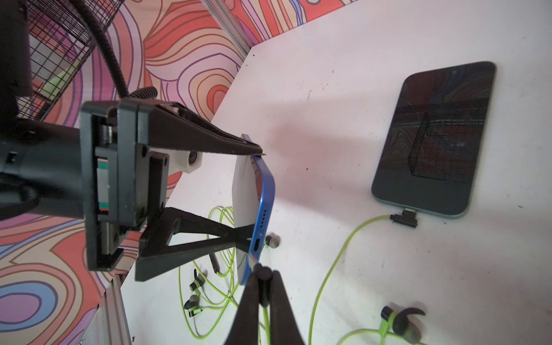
Prompt: the depth at pixel (256, 318)?
A. 0.030 m B. 0.143 m C. 0.311 m D. 0.066 m
Response: D

Prompt: Where along the depth axis is pixel (385, 52), counting from the camera?
A. 0.276 m B. 0.429 m
Response: A

Prompt: Which one is less deep in the scene, pixel (218, 226) or pixel (60, 154)?
A. pixel (60, 154) B. pixel (218, 226)
Response: A

Prompt: What distance separates pixel (61, 257) from the camera?
A. 0.425 m B. 0.750 m
Response: A

